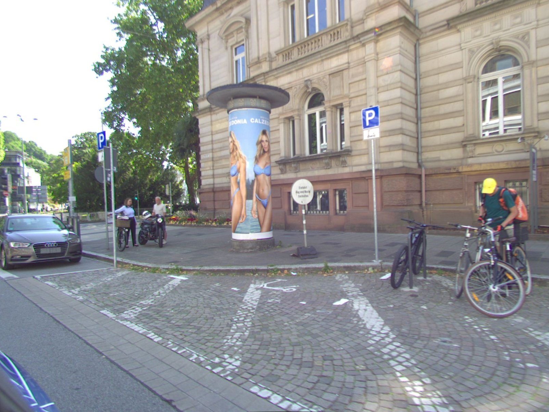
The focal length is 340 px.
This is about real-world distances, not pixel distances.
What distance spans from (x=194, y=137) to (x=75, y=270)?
47.5 ft

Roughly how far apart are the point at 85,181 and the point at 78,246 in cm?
4168

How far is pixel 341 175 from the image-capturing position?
479 inches

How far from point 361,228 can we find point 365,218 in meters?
0.35

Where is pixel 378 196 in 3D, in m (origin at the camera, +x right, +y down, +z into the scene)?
(3.49, -0.32, 11.33)

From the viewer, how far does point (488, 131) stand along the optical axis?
1086cm

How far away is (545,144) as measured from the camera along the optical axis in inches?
365

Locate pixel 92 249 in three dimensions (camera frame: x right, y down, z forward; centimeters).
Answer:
(-629, 148, 1219)

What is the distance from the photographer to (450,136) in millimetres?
11029

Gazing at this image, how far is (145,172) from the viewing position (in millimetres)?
45865

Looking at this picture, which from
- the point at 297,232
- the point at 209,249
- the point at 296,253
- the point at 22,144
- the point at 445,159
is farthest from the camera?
the point at 22,144

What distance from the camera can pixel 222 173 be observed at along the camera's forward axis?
19.8m

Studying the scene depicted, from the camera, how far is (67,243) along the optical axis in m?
9.53

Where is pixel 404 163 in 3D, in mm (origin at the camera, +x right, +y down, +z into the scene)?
(4179, -1321, 10819)

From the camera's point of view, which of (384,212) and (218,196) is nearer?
(384,212)

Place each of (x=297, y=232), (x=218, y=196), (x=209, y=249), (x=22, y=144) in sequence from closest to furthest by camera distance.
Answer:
(x=209, y=249)
(x=297, y=232)
(x=218, y=196)
(x=22, y=144)

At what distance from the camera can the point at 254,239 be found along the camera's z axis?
9.43 metres

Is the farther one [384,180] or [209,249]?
[384,180]

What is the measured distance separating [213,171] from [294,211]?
25.4ft

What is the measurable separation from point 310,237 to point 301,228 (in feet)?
7.94

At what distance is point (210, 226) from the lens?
59.5ft

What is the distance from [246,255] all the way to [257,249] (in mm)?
444
